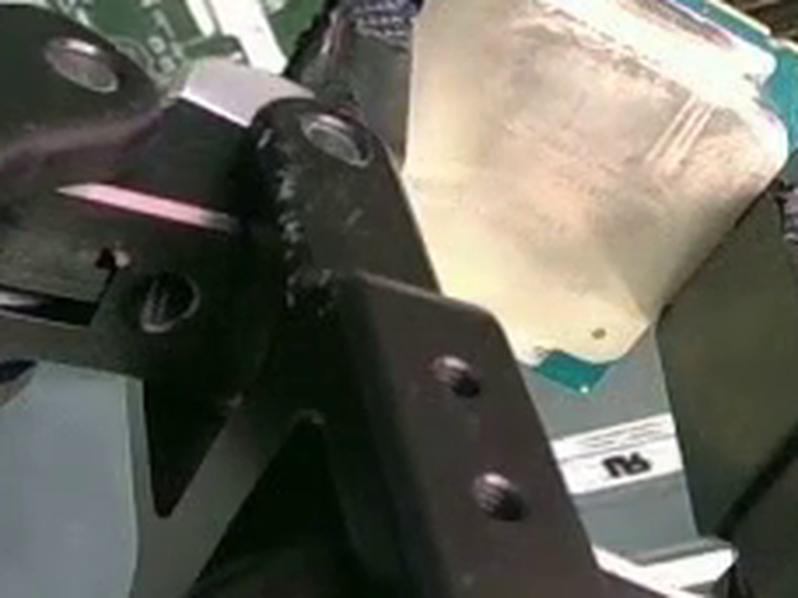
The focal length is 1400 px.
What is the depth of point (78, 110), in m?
0.10
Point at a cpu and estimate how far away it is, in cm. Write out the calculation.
Location: (589, 155)
Edge pixels: (408, 22), (716, 241)
Size in pixels = sqrt((716 - 408)**2 + (241 - 22)**2) = 378 px
Physical size ~ 4.0 cm
Depth = focal length * physical size / size in pixels = 1400 * 4.0 / 378 = 14.8 cm
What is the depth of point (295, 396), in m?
0.09
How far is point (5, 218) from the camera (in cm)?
9.8
